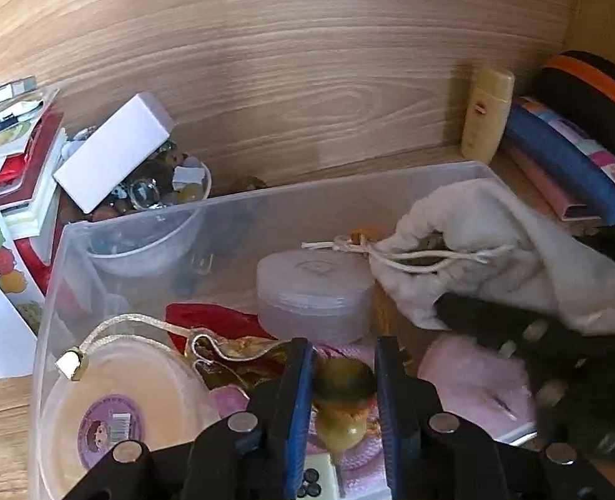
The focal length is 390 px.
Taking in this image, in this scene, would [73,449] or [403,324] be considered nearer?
[73,449]

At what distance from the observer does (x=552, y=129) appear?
28.9 cm

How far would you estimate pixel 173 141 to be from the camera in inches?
10.97

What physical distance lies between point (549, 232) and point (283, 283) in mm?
123

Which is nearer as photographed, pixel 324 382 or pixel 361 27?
pixel 324 382

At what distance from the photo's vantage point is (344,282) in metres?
0.19

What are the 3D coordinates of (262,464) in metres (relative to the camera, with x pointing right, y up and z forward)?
(-0.010, -0.044, 0.070)

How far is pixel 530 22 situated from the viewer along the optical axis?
303 millimetres

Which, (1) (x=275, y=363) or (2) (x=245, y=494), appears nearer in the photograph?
(2) (x=245, y=494)

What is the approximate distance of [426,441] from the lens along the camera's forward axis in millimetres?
72

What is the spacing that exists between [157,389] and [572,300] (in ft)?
0.47

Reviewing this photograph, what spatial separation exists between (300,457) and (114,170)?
7.51 inches

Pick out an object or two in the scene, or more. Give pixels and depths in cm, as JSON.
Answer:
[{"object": "brass-green gourd charm", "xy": [341, 401], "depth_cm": 10.9}]

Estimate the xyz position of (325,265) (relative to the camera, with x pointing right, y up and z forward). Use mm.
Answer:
(9, -8, 202)

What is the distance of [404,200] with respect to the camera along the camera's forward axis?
0.749 feet

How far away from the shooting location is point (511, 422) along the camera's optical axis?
0.429 feet

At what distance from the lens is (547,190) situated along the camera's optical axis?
309 mm

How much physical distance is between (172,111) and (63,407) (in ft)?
0.74
